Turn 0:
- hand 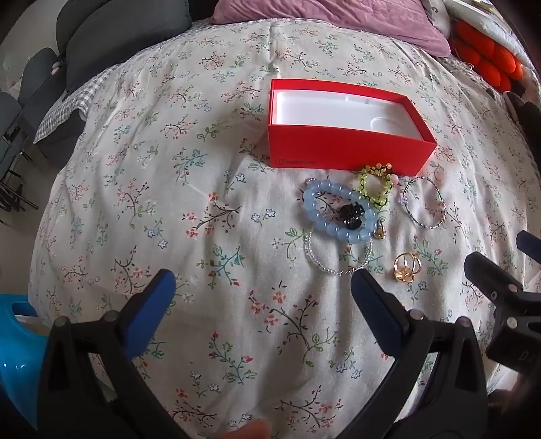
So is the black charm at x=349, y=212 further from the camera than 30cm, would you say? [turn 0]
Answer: nope
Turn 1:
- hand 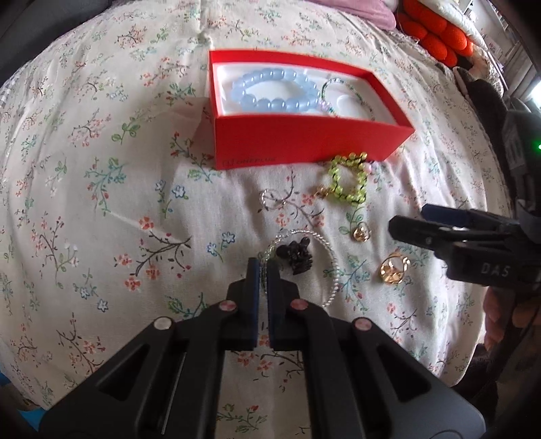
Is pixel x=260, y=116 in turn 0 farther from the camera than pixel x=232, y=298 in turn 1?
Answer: yep
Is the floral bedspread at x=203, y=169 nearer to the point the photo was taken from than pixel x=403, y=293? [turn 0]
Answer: nope
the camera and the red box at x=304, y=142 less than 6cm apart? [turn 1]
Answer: nope
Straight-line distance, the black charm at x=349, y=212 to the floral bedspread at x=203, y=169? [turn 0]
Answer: about 15.7cm
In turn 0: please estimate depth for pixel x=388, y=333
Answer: about 6.2cm
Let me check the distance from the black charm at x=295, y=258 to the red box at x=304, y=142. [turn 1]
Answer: about 8.3cm
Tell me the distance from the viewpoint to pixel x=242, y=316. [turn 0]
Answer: about 15.2cm
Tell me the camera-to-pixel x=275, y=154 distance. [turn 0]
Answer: about 19.7cm
